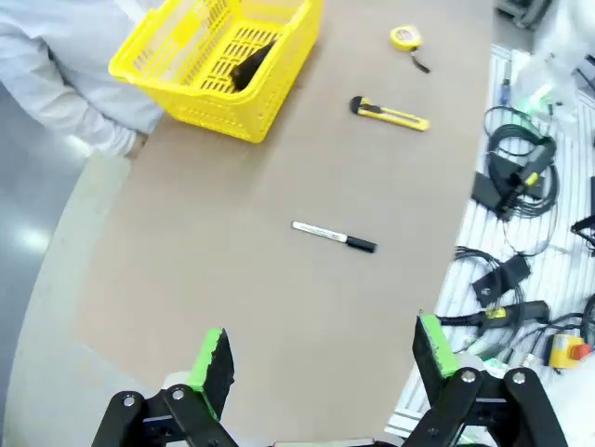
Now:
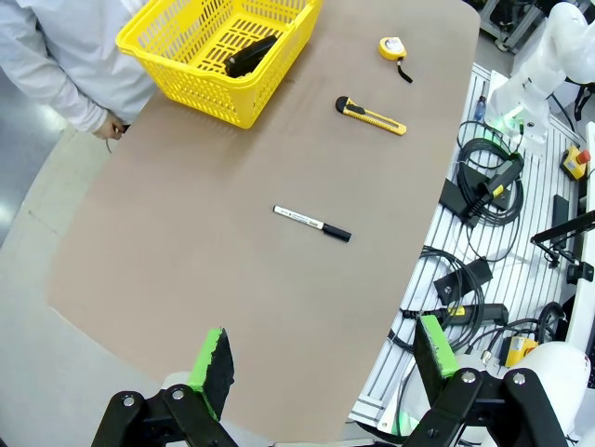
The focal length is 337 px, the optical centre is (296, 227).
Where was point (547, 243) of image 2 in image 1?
[587, 231]
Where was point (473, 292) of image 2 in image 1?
[513, 291]
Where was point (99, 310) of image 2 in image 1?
[125, 339]
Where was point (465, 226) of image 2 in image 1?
[501, 221]
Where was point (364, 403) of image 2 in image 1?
[402, 416]
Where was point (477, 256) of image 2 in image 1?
[515, 252]
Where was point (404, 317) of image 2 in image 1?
[442, 323]
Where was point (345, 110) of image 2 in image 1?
[360, 111]
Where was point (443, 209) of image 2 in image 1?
[477, 206]
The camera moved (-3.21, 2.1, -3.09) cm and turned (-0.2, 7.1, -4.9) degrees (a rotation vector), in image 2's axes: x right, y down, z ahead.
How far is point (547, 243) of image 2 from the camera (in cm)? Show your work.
Same point in image 1: (587, 231)
Lens distortion: too large to triangulate
Depth by eye: about 73.3 cm
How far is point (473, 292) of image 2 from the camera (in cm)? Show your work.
Same point in image 1: (513, 291)
Lens distortion: too large to triangulate
Depth by eye: about 69.0 cm
